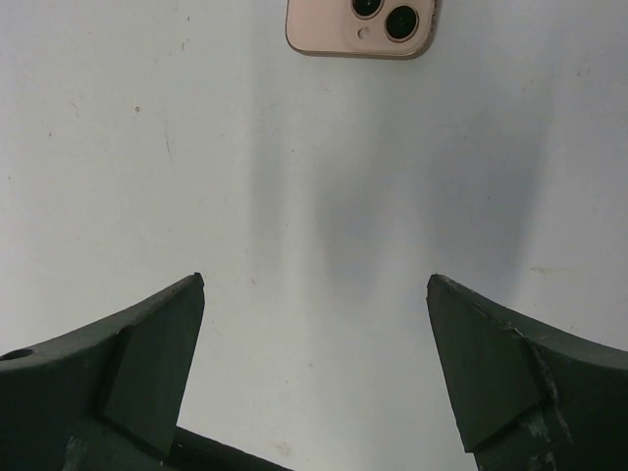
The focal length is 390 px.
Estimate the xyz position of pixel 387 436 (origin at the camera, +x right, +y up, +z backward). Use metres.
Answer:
(0.041, -0.117, -0.226)

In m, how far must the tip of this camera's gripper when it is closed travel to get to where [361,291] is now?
0.071

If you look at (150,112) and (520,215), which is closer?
(520,215)

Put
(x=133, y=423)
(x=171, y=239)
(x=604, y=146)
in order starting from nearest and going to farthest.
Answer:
(x=133, y=423)
(x=604, y=146)
(x=171, y=239)

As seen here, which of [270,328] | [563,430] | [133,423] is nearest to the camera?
[563,430]

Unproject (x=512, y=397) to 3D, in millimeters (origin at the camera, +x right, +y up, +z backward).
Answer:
(43, -35, -84)

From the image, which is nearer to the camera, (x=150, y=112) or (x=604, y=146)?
(x=604, y=146)

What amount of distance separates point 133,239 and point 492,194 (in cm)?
24.6

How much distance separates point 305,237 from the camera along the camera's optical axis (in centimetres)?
22.3

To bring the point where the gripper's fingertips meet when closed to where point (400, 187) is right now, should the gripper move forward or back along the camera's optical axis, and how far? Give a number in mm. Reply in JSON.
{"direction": "forward", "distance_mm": 45}

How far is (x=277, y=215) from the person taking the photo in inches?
9.00

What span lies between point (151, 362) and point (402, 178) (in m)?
0.141

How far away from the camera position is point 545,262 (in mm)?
172

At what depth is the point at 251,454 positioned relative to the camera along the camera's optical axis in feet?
0.919

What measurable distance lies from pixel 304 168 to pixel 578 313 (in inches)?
5.94

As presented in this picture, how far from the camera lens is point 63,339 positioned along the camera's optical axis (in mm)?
88

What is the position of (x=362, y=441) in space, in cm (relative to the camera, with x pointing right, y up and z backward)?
(2.7, -12.5, -23.4)

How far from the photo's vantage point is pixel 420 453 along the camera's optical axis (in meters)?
0.219

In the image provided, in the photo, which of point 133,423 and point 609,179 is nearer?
point 133,423

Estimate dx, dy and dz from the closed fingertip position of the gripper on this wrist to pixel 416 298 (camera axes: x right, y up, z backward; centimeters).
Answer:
(5.3, -1.5, -5.2)

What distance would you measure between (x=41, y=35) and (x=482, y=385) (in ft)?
1.213

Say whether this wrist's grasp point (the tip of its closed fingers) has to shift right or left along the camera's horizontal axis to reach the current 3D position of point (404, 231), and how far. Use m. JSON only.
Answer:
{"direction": "right", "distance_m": 0.046}

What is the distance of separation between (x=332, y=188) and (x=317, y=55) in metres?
0.070

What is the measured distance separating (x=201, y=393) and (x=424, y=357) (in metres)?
0.175

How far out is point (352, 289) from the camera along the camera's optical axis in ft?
0.711

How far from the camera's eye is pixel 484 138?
173 millimetres

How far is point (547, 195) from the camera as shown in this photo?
0.548ft
